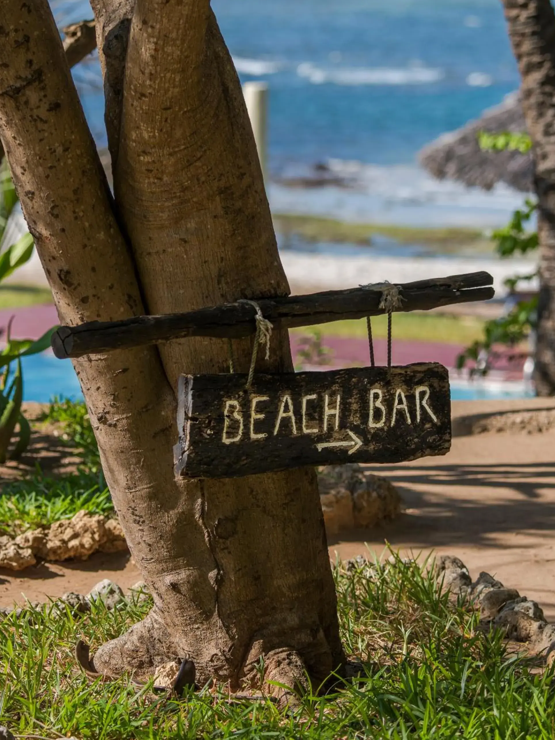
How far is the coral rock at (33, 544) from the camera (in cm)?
833.6
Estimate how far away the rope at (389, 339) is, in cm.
522.3
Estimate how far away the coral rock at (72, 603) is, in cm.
692.6
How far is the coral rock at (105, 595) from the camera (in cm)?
706.6
